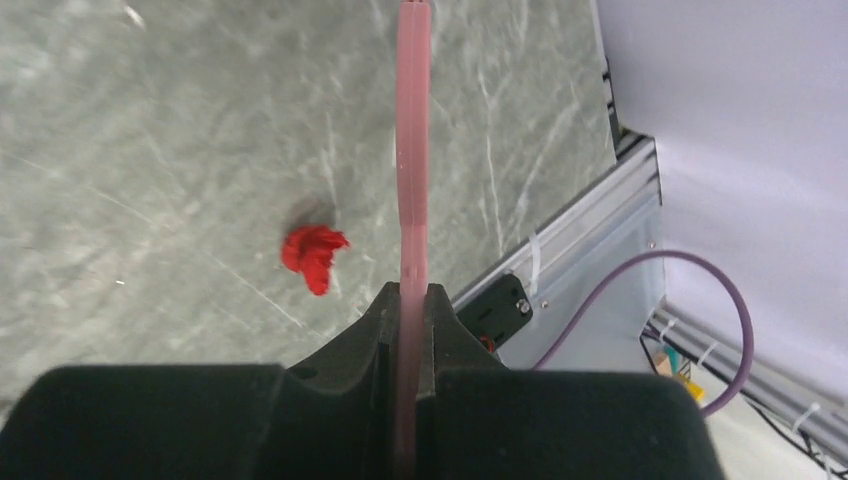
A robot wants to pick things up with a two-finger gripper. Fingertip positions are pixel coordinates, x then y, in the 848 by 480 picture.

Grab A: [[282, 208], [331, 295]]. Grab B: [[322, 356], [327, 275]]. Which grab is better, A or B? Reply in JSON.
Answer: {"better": "A", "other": "finger_hits_object"}

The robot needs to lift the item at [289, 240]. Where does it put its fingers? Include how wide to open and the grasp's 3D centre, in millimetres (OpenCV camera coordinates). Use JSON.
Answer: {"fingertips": [[282, 299], [337, 198]], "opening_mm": 77, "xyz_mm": [-79, 8, 280]}

